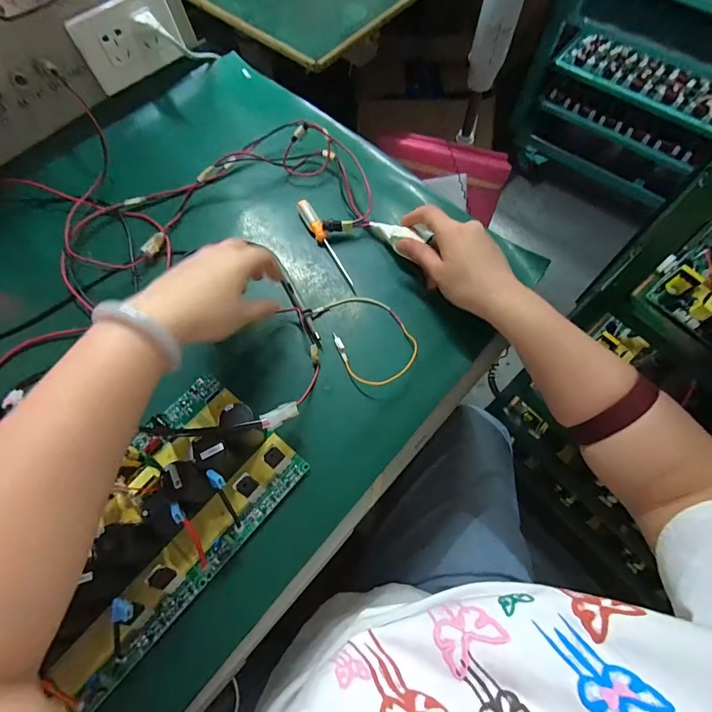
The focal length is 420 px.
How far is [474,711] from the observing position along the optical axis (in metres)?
0.239

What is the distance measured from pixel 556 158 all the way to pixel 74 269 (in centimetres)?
142.2

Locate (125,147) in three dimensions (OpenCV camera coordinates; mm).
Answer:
(-285, -257, 513)

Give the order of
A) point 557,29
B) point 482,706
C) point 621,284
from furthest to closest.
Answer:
1. point 557,29
2. point 621,284
3. point 482,706

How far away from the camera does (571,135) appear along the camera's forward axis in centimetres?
128.5

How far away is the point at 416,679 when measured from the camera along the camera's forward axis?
261 millimetres

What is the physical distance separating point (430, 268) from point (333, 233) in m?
0.124

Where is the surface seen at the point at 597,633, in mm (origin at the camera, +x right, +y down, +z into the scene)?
(141, 161, 242)

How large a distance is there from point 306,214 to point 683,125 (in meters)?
1.122

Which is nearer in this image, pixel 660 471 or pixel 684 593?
pixel 684 593

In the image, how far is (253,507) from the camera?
1.180 feet

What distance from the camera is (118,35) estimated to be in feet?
1.551

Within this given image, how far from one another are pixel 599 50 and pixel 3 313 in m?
1.513

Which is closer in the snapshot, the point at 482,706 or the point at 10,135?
the point at 482,706

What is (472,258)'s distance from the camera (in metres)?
0.386

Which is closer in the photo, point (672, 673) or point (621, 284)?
point (672, 673)

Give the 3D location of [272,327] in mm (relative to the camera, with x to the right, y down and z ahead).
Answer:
(-87, -30, 437)

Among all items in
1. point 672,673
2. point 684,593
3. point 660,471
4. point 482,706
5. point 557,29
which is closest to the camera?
point 672,673

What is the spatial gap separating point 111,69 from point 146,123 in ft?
0.198

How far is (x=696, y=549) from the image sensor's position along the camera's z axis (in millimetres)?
276

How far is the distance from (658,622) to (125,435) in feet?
1.088

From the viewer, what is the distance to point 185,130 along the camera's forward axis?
53.5 centimetres

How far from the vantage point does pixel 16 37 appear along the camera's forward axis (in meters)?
0.429
